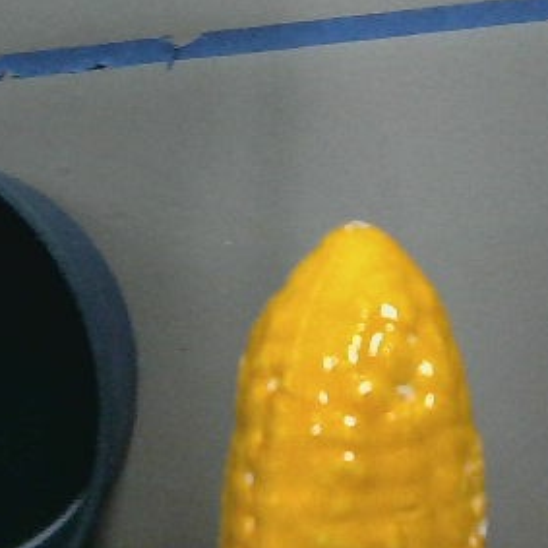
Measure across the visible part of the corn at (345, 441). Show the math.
Physical size ≈ 5.1 cm
Edge pixels: (231, 441), (481, 441)
Size in the image = 481 - 231 = 250 px
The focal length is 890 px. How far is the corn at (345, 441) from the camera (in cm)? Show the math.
Distance from the camera = focal length · physical size / size in the image = 890 · 5.1 / 250 = 18.2 cm
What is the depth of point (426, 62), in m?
0.348
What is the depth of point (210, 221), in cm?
34.8
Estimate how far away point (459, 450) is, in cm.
17.6
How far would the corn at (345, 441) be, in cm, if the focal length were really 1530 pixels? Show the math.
Distance from the camera = focal length · physical size / size in the image = 1530 · 5.1 / 250 = 31.2 cm
